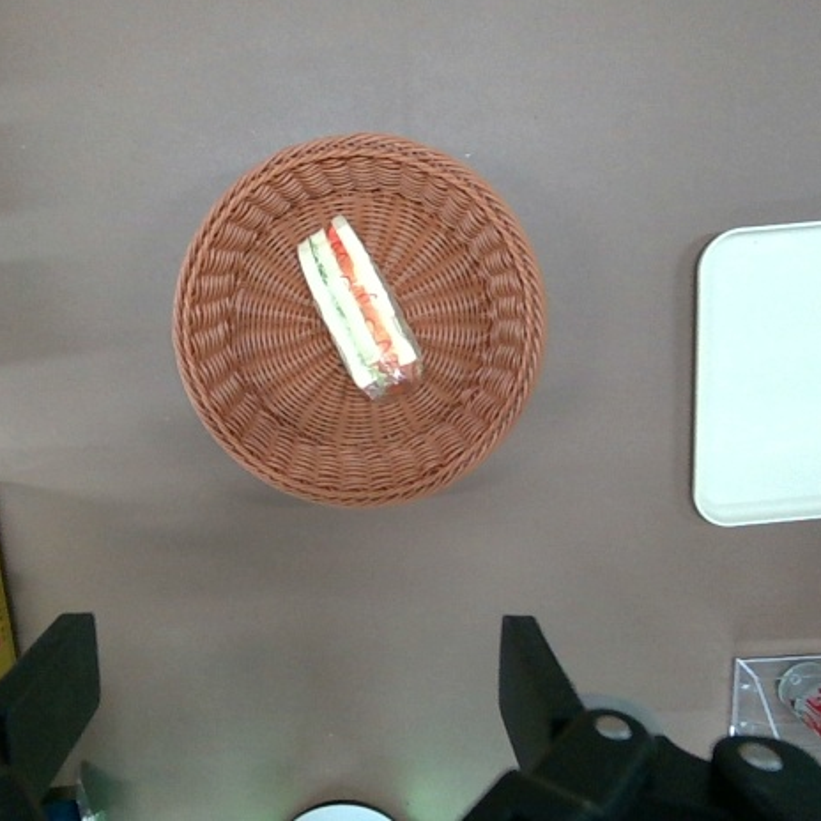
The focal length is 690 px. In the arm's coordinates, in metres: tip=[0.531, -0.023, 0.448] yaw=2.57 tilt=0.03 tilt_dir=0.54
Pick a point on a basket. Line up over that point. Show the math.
Basket: at (269, 386)
Where the gripper would land: (343, 371)
Gap right in the picture ≈ -0.064 m
Gap up in the picture ≈ -0.013 m
Picture right, in the arm's axes = (cos(yaw), sin(yaw)) = (cos(2.57), sin(2.57)) = (-0.841, 0.541)
Picture up, in the arm's axes = (-sin(yaw), cos(yaw)) = (-0.541, -0.841)
Move = gap right · picture right + gap up · picture up = -0.064 · (-0.841, 0.541) + (-0.013) · (-0.541, -0.841) = (0.061, -0.024) m
Target = tip + move = (0.531, -0.023) + (0.061, -0.024) = (0.592, -0.047) m
Length of the move = √(0.061² + (-0.024)²) = 0.066 m
Lined up before the move (within 0.02 m)? 0.066 ≥ 0.02, so no
